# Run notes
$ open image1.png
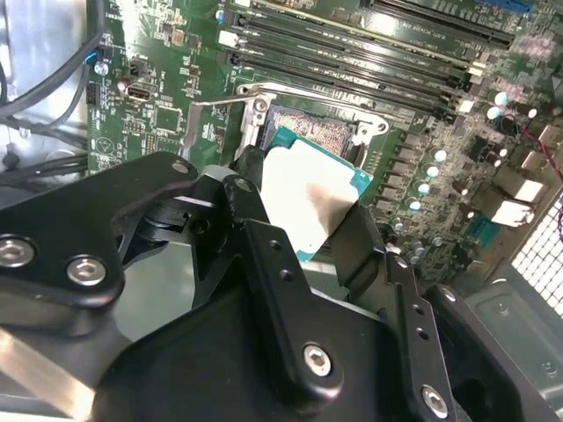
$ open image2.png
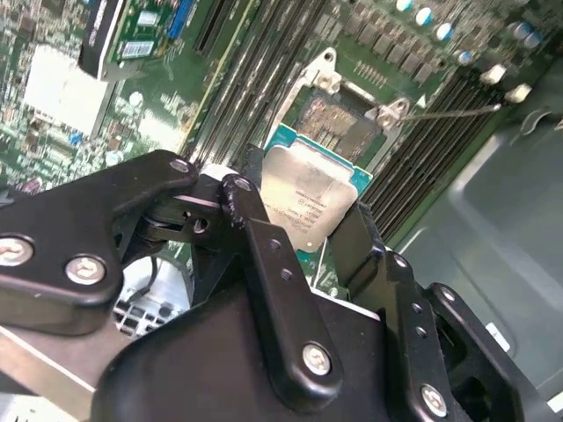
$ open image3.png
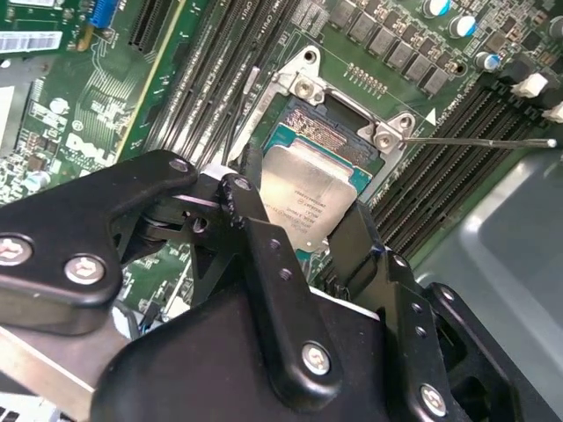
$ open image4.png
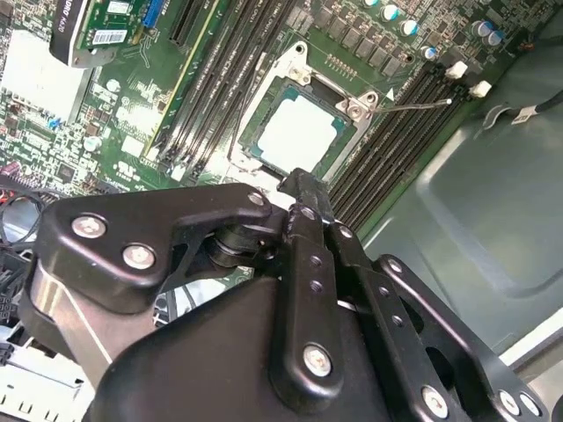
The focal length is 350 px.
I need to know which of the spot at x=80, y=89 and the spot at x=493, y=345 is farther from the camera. the spot at x=80, y=89
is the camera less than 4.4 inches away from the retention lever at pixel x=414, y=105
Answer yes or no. no
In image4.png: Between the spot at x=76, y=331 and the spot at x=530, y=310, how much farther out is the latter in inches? approximately 2.8 inches
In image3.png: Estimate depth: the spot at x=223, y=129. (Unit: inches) approximately 6.8 inches
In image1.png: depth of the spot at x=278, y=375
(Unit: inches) approximately 2.4 inches
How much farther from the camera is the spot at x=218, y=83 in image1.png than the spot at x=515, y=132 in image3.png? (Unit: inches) 2.0 inches
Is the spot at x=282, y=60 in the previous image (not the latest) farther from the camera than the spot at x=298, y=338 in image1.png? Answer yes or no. yes
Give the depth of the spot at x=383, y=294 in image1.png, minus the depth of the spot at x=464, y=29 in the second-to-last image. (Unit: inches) -1.6 inches
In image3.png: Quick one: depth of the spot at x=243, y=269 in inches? approximately 3.4 inches
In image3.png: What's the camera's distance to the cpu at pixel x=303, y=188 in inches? approximately 5.6 inches
